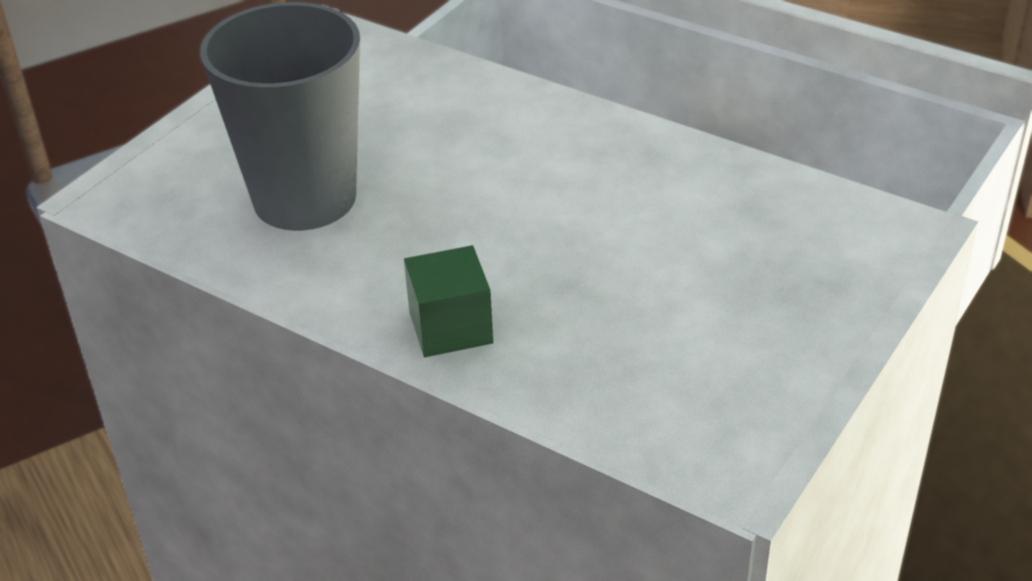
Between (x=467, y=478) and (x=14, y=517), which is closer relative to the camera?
(x=467, y=478)

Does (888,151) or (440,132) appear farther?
(888,151)

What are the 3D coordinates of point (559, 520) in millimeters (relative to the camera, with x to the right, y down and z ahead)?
(19, 98, 623)

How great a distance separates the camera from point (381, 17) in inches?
127.70

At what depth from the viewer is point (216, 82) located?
2.147ft

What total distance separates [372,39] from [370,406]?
0.269 m

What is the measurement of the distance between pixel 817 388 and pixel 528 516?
135 mm

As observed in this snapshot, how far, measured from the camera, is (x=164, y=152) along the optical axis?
76.1 cm

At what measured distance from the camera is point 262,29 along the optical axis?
2.289ft

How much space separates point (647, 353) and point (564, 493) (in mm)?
74

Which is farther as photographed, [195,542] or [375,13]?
[375,13]

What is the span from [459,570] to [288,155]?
0.211 m

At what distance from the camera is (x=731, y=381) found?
623 mm

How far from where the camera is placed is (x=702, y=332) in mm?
646

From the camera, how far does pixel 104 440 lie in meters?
1.457

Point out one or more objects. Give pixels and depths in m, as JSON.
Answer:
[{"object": "cube", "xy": [449, 301], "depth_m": 0.622}]

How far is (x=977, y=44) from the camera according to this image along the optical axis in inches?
120.50

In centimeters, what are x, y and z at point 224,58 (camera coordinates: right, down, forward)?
(-13.7, -10.9, 68.7)
